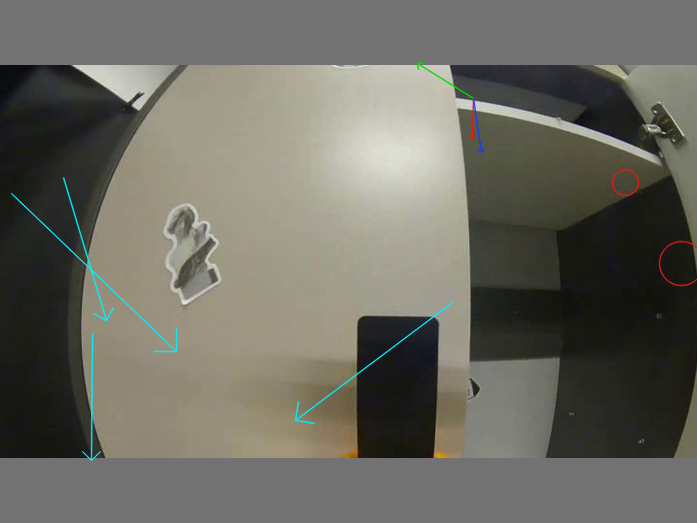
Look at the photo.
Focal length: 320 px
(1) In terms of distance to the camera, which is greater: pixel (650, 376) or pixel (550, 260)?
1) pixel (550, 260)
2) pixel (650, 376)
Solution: 1
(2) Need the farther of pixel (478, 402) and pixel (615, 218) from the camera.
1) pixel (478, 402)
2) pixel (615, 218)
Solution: 1
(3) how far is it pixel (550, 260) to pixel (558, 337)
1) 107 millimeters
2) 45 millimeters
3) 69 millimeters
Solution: 1
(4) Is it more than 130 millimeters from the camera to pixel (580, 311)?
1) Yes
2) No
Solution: 1
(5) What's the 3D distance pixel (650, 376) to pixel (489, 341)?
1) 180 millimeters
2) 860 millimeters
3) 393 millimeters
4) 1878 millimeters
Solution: 1
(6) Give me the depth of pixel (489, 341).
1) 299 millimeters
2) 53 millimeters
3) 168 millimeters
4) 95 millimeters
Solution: 1
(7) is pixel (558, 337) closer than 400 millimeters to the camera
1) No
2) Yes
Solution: 2
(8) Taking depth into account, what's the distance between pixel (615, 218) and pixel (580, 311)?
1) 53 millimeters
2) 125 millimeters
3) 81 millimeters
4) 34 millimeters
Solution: 2
